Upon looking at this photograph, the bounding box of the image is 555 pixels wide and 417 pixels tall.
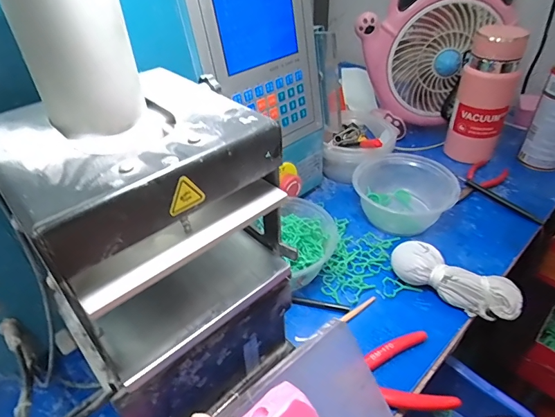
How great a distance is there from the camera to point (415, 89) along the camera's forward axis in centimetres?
66.7

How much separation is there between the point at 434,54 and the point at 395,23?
5.55 inches

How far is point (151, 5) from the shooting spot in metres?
0.31

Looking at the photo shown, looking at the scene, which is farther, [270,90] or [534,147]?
[534,147]

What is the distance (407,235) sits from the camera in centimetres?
51.6

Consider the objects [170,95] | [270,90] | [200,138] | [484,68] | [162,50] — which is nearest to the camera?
[200,138]

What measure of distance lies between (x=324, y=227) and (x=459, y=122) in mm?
322

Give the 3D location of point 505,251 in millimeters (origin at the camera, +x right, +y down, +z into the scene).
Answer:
(293, 55, 496)

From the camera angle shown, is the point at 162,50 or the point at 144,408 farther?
the point at 162,50

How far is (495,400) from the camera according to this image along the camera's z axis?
0.42m

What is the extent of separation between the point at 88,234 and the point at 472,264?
1.476 feet

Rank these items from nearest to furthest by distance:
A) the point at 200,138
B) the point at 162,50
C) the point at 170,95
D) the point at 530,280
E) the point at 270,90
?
1. the point at 200,138
2. the point at 170,95
3. the point at 162,50
4. the point at 270,90
5. the point at 530,280

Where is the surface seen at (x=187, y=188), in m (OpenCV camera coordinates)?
(-0.048, -0.011, 0.203)

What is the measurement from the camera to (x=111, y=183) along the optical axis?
184 millimetres

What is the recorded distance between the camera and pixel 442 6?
23.31 inches

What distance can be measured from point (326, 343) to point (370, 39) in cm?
55.9

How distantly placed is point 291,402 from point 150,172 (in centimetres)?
13.2

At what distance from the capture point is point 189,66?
0.35 metres

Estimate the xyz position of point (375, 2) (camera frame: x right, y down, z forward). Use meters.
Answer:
(0.225, -0.474, 0.886)

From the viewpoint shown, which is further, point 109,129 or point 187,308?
point 187,308

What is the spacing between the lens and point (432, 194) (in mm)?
554

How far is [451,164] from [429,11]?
0.793ft

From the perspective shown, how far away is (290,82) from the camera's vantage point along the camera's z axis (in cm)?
47.4
